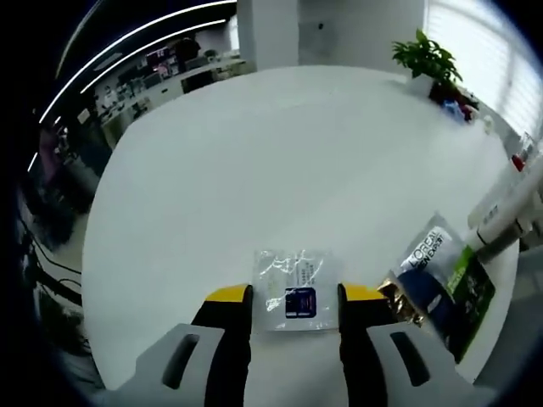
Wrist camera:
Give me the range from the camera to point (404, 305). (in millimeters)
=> It's about 119 millimeters away.
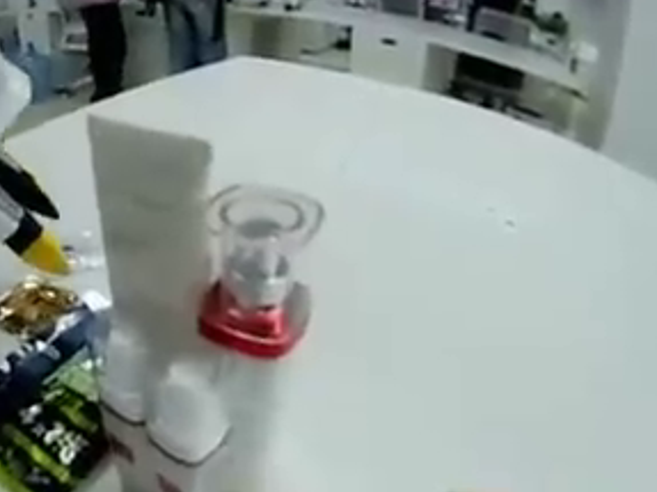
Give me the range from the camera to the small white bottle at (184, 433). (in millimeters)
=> It's about 159 millimeters away.
